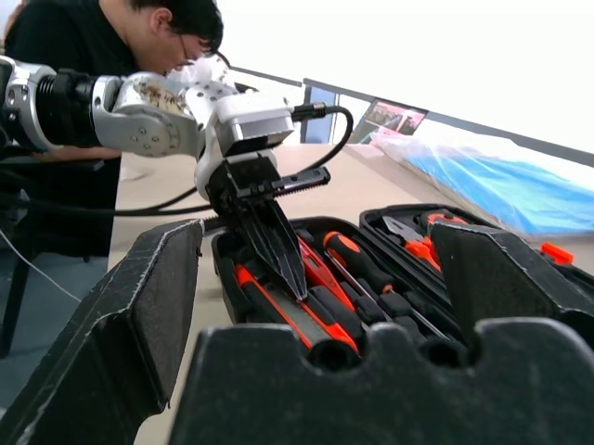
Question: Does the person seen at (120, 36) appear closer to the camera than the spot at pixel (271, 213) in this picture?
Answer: No.

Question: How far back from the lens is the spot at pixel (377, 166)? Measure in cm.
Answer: About 64.3 centimetres.

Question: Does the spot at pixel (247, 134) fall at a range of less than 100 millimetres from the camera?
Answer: No.

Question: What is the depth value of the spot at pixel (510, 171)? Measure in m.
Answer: About 0.634 metres.

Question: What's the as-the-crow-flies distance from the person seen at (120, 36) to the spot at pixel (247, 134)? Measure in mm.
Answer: About 819 millimetres.

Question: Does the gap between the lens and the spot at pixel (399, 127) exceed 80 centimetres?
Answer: Yes.

